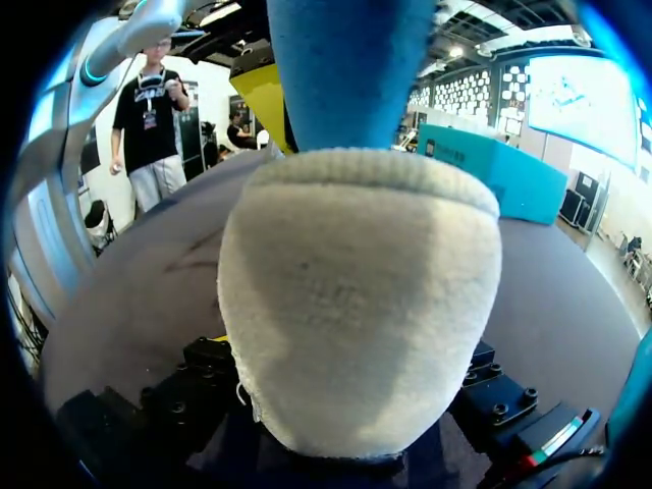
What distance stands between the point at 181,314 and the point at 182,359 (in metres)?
0.04

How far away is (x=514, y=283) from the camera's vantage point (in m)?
0.18

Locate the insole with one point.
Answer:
(346,71)

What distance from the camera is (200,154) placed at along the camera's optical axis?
7.696ft

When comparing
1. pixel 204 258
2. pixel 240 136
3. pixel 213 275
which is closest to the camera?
pixel 213 275

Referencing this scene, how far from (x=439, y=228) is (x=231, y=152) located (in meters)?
4.12

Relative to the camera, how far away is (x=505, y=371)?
10.4 cm

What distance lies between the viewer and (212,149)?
2.66 meters

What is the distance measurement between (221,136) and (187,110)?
1393 mm

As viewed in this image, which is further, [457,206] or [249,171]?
[249,171]

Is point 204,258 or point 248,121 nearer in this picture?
point 204,258

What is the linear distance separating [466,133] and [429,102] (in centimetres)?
687.2

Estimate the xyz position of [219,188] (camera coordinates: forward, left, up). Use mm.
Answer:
(377, 247, 126)

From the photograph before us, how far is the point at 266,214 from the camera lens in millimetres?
39

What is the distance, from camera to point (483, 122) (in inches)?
173.26

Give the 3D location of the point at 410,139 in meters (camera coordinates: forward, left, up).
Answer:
(3.585, -1.342, 2.148)

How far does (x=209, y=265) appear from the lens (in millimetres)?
188

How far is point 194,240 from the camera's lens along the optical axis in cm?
22.2
